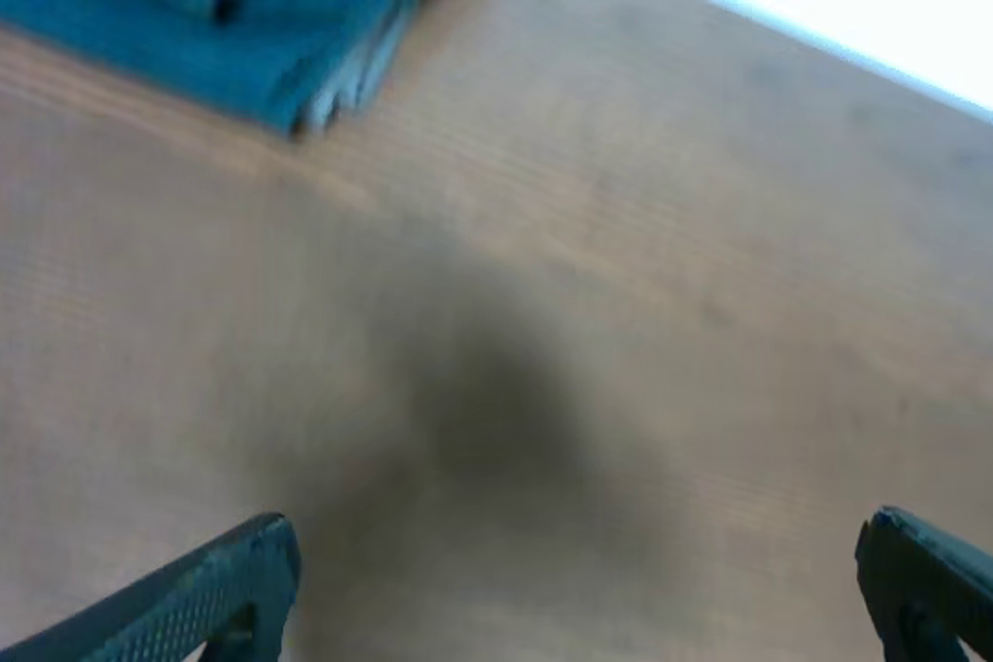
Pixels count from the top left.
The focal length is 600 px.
[request] Along the approach direction, how far is the navy cloth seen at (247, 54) past the fingertips?
[reply] 8.6 in
[request] Give me the side offset to the navy cloth, measured from the fingertips.
[reply] 5.8 in to the left
